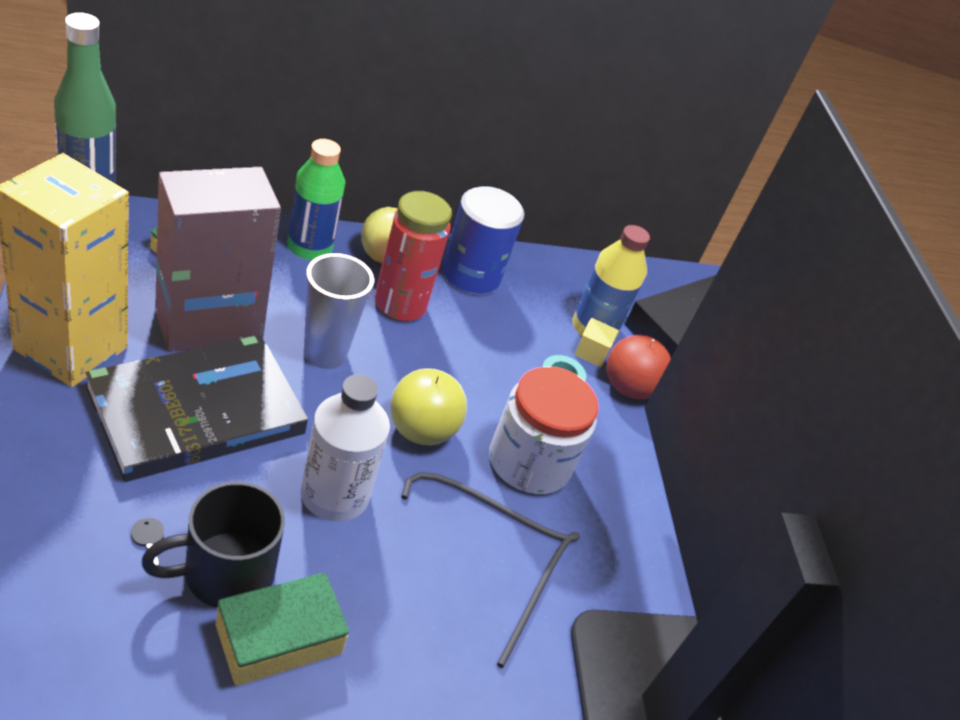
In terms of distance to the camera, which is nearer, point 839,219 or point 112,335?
point 839,219

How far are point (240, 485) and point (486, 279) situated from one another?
448 mm

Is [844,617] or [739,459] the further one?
[739,459]

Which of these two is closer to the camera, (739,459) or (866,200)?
(866,200)

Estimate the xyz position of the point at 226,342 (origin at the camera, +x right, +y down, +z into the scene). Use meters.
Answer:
(-0.258, -0.018, 1.018)

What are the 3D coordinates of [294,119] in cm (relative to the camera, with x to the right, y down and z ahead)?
(-27.6, -35.8, 148.9)

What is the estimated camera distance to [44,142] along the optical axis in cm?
256.3

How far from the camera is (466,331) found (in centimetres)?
115.2

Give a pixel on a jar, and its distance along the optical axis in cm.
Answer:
(413,255), 106.3 cm

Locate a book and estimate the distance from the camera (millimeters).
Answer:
(193, 406), 950 millimeters

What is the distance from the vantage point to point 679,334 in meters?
1.177

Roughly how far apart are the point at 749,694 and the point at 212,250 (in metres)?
0.608

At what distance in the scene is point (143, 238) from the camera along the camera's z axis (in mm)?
1128

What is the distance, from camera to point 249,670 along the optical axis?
782mm

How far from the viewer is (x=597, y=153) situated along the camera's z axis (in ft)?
5.252

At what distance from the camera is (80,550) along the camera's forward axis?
33.19 inches

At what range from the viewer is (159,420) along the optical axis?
929 millimetres

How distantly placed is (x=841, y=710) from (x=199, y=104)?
119.3 centimetres

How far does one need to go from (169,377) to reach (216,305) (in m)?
0.086
